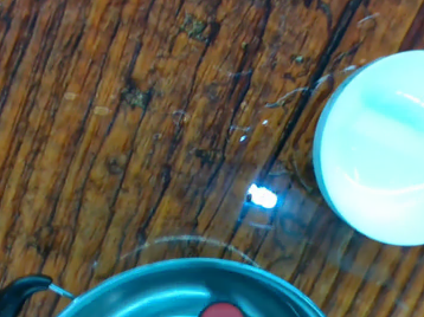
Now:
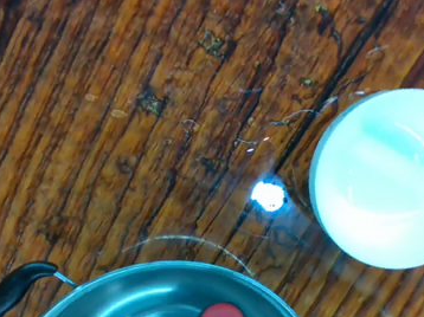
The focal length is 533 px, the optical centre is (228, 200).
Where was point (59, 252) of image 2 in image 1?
[53, 265]
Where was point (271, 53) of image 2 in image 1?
[258, 32]
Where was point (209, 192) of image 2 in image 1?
[207, 185]
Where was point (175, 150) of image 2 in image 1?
[167, 144]
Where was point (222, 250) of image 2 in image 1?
[226, 246]
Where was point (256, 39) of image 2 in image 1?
[240, 18]
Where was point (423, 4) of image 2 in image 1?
out of view
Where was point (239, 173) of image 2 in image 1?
[237, 162]
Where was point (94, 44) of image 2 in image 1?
[68, 39]
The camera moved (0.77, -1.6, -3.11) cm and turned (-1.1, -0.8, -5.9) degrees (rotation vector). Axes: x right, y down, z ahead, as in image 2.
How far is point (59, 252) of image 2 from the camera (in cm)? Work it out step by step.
In image 1: (53, 265)
Lens distortion: small
Without the rotation = (53, 265) rotated by (1.1, 0.8, 5.9) degrees = (56, 237)
Parallax in y = 237 − 252 = -15 px
Pixels from centre = 237 − 200 = 37 px
Depth = (focal length × move down − pixels from centre × move ahead) ÷ parallax = (533 × (-1.6) − 37 × (-3.11)) ÷ (-15) = (-852.8 − (-115.07)) ÷ (-15) = -737.73 ÷ (-15) = 49.2 cm
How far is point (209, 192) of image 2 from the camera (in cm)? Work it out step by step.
In image 1: (207, 185)
Lens distortion: small
Without the rotation = (207, 185) rotated by (1.1, 0.8, 5.9) degrees = (217, 173)
Parallax in y = 173 − 192 = -19 px
Pixels from centre = 173 − 200 = -27 px
Depth = (focal length × move down − pixels from centre × move ahead) ÷ parallax = (533 × (-1.6) − (-27) × (-3.11)) ÷ (-19) = (-852.8 − 83.97) ÷ (-19) = -936.77 ÷ (-19) = 49.3 cm
